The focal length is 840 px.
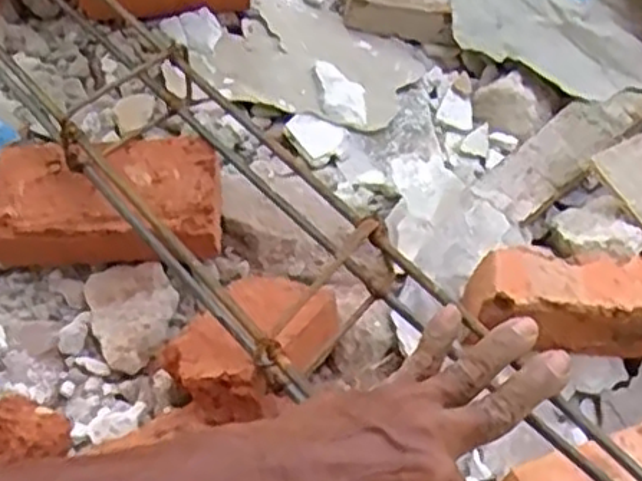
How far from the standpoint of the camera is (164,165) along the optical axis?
0.607m

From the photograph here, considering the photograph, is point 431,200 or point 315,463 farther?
point 431,200

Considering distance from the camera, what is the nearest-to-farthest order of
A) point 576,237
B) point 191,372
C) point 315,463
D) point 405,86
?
point 315,463, point 191,372, point 576,237, point 405,86

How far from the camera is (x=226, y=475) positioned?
1.263ft

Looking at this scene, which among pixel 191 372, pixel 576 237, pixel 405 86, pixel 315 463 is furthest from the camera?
pixel 405 86

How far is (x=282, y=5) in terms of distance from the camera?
0.782 metres

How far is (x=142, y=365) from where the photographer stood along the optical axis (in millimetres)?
594

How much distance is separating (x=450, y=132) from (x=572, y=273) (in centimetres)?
22.9

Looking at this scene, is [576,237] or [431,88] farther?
[431,88]

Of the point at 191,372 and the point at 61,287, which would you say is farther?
the point at 61,287

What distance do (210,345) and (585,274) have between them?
0.824ft

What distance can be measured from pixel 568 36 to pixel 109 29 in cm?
41.8

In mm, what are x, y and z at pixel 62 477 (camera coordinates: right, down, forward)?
(-110, 101, 361)

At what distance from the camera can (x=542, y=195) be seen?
683 millimetres

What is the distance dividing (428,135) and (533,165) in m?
0.099

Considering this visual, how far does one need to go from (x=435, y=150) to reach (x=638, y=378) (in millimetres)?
251

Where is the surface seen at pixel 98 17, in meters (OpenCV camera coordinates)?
(-0.206, -0.206, 0.778)

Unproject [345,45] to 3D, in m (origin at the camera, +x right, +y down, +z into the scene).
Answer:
(0.022, -0.180, 0.774)

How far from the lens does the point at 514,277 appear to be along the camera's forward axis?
1.829 feet

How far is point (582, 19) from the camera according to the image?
766mm

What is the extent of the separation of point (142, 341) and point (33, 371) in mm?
79

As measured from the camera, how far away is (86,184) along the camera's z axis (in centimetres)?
60.4

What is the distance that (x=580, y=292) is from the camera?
55.3 centimetres
